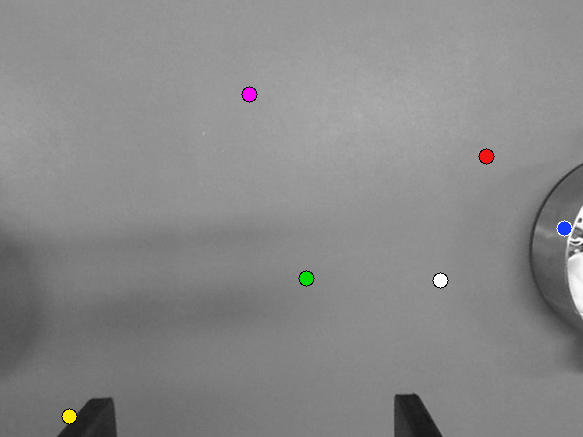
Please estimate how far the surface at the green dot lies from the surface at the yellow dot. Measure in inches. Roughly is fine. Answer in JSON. {"value_in": 15}
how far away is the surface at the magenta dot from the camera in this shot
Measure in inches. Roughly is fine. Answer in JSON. {"value_in": 23}
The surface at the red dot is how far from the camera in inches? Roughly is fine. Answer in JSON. {"value_in": 23}
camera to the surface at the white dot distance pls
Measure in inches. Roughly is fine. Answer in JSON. {"value_in": 24}
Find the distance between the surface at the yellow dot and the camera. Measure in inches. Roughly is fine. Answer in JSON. {"value_in": 25}
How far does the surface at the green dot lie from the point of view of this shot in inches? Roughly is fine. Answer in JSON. {"value_in": 24}
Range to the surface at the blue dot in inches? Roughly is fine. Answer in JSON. {"value_in": 21}
